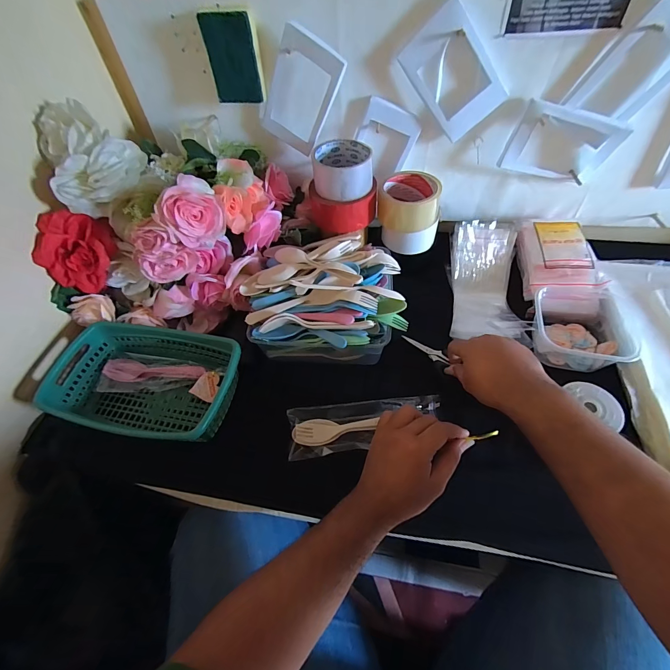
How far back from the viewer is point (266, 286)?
18.99 inches

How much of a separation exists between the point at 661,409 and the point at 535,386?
0.200 metres

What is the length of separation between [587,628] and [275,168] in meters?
0.737

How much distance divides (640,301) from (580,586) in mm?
388

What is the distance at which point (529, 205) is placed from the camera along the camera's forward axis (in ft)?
1.906

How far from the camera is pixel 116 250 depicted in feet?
1.570

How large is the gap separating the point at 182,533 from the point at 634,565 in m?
0.497

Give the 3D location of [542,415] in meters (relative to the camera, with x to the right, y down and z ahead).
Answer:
(0.194, 0.075, 0.315)

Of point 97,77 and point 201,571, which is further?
point 97,77

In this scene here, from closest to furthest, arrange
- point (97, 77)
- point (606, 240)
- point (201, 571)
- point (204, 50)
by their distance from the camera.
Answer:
1. point (201, 571)
2. point (204, 50)
3. point (97, 77)
4. point (606, 240)

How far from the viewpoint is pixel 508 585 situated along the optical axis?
45.8 cm

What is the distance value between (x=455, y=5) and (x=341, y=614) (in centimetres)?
76.0

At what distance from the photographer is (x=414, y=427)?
0.375 m

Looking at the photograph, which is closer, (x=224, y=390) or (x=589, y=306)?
(x=224, y=390)

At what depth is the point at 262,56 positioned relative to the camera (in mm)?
479

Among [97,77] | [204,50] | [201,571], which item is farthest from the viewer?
[97,77]

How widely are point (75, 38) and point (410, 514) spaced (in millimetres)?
790

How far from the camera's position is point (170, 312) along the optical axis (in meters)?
0.495

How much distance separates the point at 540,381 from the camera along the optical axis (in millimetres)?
328

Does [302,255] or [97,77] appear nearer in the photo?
[302,255]

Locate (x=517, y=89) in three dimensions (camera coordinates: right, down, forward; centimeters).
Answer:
(24.9, -33.6, 46.1)

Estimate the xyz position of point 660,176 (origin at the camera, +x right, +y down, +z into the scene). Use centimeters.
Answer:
(49.2, -24.0, 51.0)

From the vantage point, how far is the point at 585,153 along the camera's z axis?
50.4 cm
